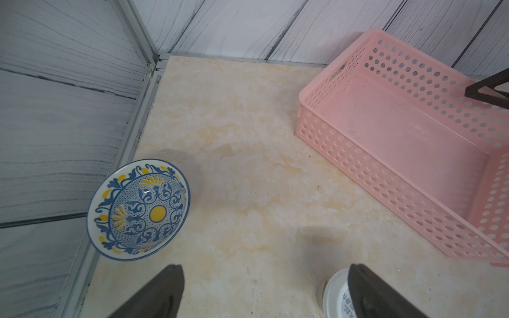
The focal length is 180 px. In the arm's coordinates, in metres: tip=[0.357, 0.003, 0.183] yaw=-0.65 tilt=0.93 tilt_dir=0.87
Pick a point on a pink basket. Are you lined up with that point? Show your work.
Pink basket: pixel (389, 118)
Spot straight below the gripper: (252, 263)
Gap right in the image ~ 0.276 m
Gap up in the image ~ 0.245 m
Image right, in the arm's axes = (cos(yaw), sin(yaw)) = (cos(-0.65), sin(-0.65)) = (0.796, -0.605)
Image up, in the arm's axes = (-sin(yaw), cos(yaw)) = (0.605, 0.796)
Move = gap right * image right + gap up * image up = 0.276 * (0.796, -0.605) + 0.245 * (0.605, 0.796) = (0.368, 0.028) m
Target = tip + move = (0.357, 0.003) + (0.368, 0.028) = (0.725, 0.031) m
Length of the move = sqrt(0.368**2 + 0.028**2) = 0.369 m
Lined up (within 0.02 m)? 0.369 >= 0.02, so no
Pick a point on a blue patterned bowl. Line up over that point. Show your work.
Blue patterned bowl: pixel (138, 209)
Spot straight below the gripper: (252, 263)
Gap right in the image ~ -0.166 m
Gap up in the image ~ 0.067 m
Image right, in the arm's axes = (cos(yaw), sin(yaw)) = (cos(-0.65), sin(-0.65)) = (0.796, -0.605)
Image up, in the arm's axes = (-sin(yaw), cos(yaw)) = (0.605, 0.796)
Move = gap right * image right + gap up * image up = -0.166 * (0.796, -0.605) + 0.067 * (0.605, 0.796) = (-0.092, 0.154) m
Target = tip + move = (0.357, 0.003) + (-0.092, 0.154) = (0.265, 0.157) m
Length of the move = sqrt((-0.092)**2 + 0.154**2) = 0.179 m
Lined up to begin with (within 0.02 m)? 0.179 >= 0.02, so no
